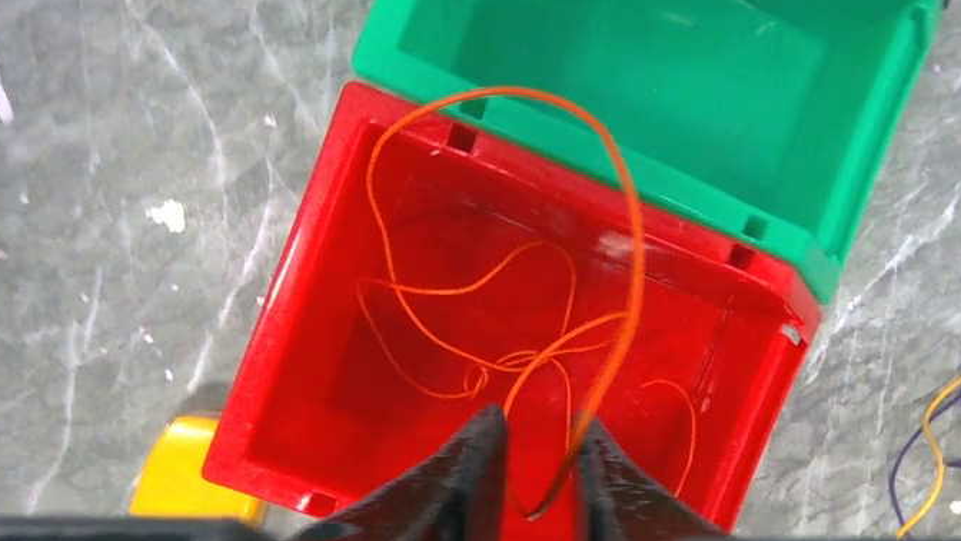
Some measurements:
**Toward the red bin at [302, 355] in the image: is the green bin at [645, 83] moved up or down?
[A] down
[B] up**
A

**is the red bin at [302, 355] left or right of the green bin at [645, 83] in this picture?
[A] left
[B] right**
A

